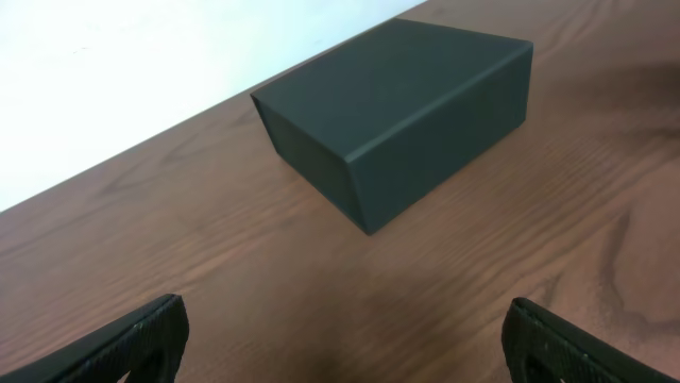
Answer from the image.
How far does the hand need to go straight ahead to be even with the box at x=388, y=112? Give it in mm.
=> 193 mm or so.
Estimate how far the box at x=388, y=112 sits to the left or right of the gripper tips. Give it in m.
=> Roughly 0.035 m to the right for the box at x=388, y=112.
